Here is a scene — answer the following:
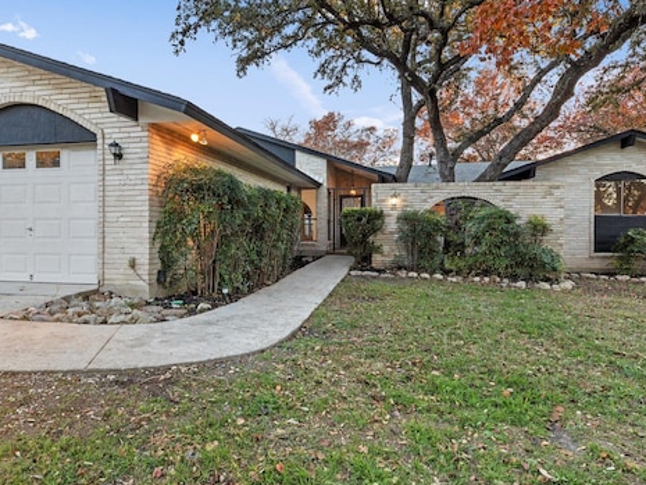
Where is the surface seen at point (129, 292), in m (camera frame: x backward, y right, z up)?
(-5.92, -2.98, -0.77)

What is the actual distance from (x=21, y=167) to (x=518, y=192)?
10.3 metres

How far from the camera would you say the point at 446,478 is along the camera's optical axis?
2111mm

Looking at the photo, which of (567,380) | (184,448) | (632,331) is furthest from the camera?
(632,331)

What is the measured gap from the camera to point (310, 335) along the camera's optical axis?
14.7ft

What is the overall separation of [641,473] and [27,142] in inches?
324

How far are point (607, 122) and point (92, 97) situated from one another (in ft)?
70.5

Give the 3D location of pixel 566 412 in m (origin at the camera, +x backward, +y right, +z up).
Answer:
(-2.89, 1.75, -1.22)

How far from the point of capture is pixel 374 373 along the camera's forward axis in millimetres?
3451

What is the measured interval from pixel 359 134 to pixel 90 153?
931 inches

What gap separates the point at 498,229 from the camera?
8845 millimetres

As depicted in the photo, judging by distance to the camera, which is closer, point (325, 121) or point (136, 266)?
point (136, 266)

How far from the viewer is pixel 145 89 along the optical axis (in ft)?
17.6

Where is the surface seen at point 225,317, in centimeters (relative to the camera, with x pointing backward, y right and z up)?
(-498, -125, -96)

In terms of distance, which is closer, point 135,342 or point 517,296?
point 135,342

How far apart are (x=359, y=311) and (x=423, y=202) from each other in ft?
17.2

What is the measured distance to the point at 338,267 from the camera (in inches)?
403

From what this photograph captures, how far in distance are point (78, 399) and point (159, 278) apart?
11.4 feet

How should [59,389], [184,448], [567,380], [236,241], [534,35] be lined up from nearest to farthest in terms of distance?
[184,448] < [59,389] < [567,380] < [236,241] < [534,35]

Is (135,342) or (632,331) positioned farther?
(632,331)

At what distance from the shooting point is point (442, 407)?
2.86m

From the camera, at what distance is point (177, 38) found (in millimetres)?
10527

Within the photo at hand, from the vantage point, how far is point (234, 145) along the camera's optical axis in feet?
24.9
